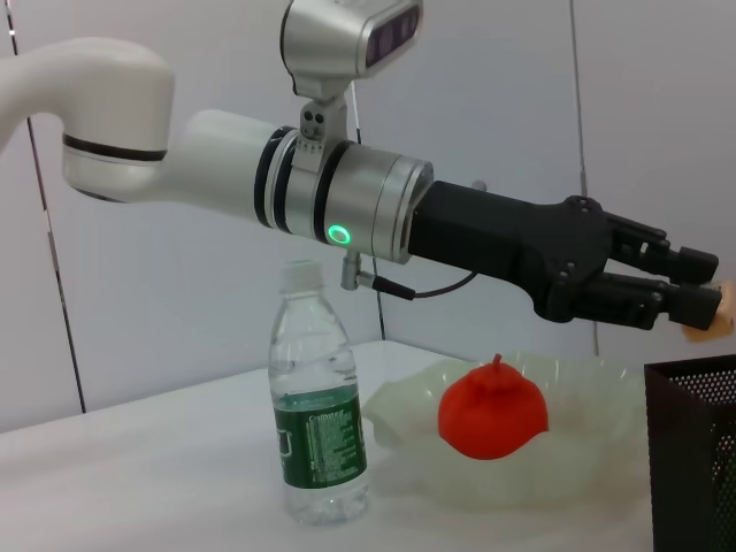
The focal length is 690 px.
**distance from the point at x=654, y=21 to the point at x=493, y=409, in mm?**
Between the point at x=654, y=21 and the point at x=493, y=409, the distance is 320 millimeters.

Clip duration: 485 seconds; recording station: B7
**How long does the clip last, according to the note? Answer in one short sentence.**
The clip lasts 485 seconds.

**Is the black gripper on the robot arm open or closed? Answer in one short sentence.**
The gripper looks mostly closed, with a small tan object at its fingertips.

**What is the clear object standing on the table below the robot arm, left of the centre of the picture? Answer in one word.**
Bottle

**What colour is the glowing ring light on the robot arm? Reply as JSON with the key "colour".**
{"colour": "green"}

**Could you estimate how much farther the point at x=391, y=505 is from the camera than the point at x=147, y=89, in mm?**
The additional distance from the camera to the point at x=391, y=505, beyond the point at x=147, y=89, is 103 millimeters.

